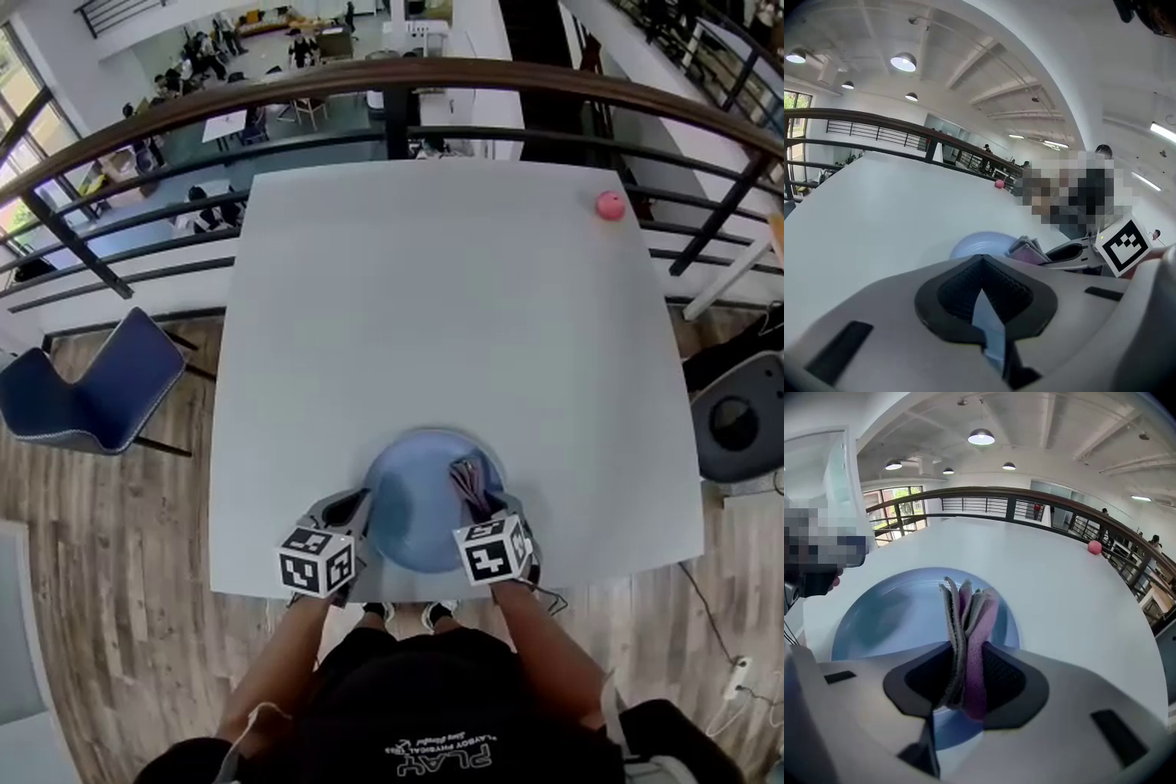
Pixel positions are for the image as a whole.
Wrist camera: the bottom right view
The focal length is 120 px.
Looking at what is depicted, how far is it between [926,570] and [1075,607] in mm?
310

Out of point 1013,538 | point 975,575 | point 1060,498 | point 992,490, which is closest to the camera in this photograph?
point 975,575

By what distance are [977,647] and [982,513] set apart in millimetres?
6900

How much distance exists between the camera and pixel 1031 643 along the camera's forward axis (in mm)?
155

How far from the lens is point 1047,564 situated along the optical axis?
331 millimetres

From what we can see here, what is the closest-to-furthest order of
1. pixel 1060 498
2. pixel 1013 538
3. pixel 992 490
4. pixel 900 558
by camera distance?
pixel 900 558 < pixel 1013 538 < pixel 1060 498 < pixel 992 490

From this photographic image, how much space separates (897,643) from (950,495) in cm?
109.6

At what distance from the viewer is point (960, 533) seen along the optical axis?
49.5 centimetres

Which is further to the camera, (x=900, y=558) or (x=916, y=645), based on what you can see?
(x=900, y=558)

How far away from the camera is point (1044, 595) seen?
23.2cm

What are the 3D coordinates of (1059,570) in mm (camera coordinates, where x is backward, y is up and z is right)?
(-314, 52, 238)

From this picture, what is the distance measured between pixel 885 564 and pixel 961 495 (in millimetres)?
858

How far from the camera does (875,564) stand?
28.1 cm

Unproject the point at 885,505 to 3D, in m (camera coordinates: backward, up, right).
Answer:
(-1.059, 1.110, -1.241)

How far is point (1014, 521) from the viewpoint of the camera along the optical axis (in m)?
0.781

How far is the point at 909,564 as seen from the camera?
285mm

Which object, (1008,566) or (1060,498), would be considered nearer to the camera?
(1008,566)

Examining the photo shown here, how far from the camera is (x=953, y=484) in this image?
4.685 meters

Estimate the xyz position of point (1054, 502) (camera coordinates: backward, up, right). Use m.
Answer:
(-0.606, 0.560, 0.502)

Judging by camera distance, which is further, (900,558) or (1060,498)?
(1060,498)

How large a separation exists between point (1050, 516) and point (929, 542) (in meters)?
5.476

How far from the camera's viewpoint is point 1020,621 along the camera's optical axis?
18.2 cm

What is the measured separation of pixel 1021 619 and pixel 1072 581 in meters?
0.221
